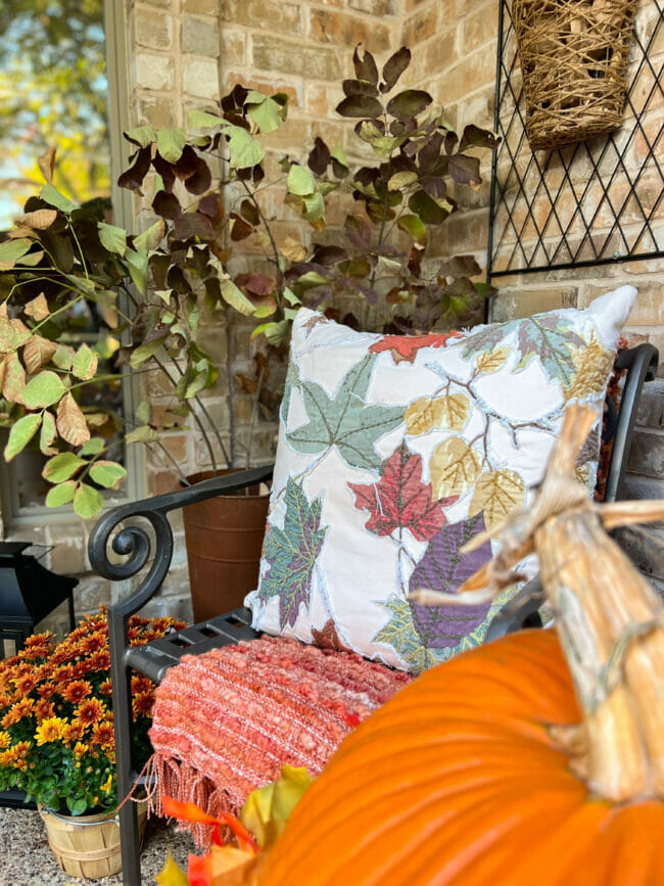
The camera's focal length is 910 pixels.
dist the point at (474, 707) to the orange throw blanket at (255, 718):
0.54 m
depth to the scrolled metal armrest at (161, 528):
1.58 m
camera range to the terracotta pot at (224, 548):
1.90 m
further back: the point at (635, 601) or the orange throw blanket at (255, 718):
the orange throw blanket at (255, 718)
lens-to-point at (474, 707) distance:
0.80 m
the point at (448, 355) depth from viewpoint:
1.39 m
measured depth of the point at (627, 4):
1.52 m
